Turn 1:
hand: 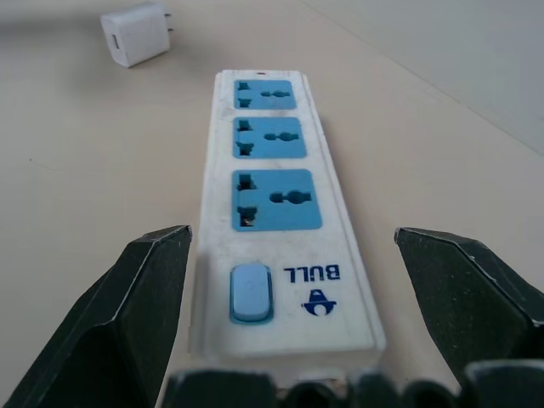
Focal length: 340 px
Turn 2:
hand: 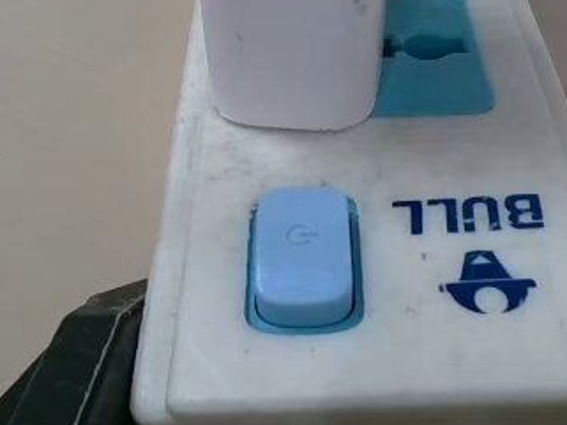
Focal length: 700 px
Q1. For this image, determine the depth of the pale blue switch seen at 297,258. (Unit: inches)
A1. 3.0 inches

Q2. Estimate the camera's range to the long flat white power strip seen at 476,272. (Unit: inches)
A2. 3.0 inches

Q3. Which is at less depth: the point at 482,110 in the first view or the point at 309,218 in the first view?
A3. The point at 309,218 in the first view

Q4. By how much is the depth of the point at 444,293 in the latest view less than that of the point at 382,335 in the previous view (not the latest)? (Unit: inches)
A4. 0.9 inches

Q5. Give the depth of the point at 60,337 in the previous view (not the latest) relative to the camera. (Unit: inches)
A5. 2.3 inches

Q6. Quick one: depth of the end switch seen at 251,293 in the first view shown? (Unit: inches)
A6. 3.7 inches

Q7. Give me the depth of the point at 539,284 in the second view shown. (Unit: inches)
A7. 2.9 inches

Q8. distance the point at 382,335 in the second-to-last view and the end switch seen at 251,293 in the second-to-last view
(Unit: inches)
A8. 1.6 inches

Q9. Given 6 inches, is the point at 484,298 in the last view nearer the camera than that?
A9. Yes

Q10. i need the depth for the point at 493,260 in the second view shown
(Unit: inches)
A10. 3.0 inches

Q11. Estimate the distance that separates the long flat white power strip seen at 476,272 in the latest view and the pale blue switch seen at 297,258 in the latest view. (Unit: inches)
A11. 0.8 inches

